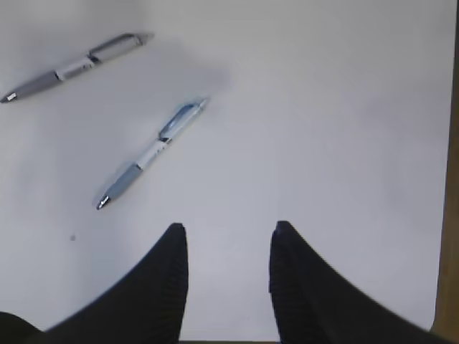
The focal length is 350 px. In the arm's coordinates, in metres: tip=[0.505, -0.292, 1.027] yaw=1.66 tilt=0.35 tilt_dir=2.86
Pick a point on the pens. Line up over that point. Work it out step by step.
Pens: at (75, 66)
Going straight down, the gripper lands at: (192, 161)
Error right in the picture ≈ -0.105 m
Error up in the picture ≈ 0.090 m
Picture right, in the arm's axes = (cos(yaw), sin(yaw)) = (cos(1.66), sin(1.66)) = (-0.089, 0.996)
Picture up, in the arm's axes = (-sin(yaw), cos(yaw)) = (-0.996, -0.089)
Move = error right * picture right + error up * picture up = -0.105 * (-0.089, 0.996) + 0.090 * (-0.996, -0.089) = (-0.080, -0.113) m
Goal = tip + move = (0.505, -0.292) + (-0.080, -0.113) = (0.425, -0.405) m
Length of the move = sqrt((-0.080)^2 + (-0.113)^2) = 0.138 m
Already lined up (within 0.02 m)? 0.138 >= 0.02, so no
